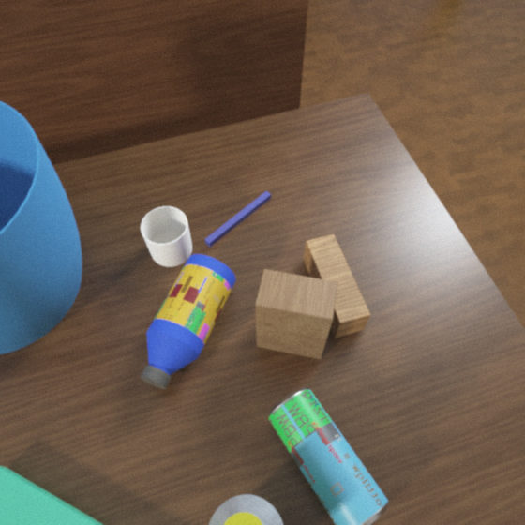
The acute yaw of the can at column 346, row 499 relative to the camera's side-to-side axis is 57 deg.
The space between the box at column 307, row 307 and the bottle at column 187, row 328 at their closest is 44 mm.
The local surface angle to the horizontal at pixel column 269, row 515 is 64 deg.
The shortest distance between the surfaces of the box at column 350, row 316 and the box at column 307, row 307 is 6 mm.
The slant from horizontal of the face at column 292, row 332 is 90 deg.
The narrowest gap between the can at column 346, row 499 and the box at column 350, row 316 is 78 mm.
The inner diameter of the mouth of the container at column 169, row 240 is 55 mm.
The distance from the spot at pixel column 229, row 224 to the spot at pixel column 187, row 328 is 182 mm.
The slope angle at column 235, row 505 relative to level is 64 deg.
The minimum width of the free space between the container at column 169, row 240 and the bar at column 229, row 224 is 18 mm.
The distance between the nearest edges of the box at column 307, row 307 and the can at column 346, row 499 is 46 mm.
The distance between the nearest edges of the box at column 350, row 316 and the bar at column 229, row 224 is 101 mm.
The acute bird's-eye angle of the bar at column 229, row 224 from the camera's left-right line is 45 deg.
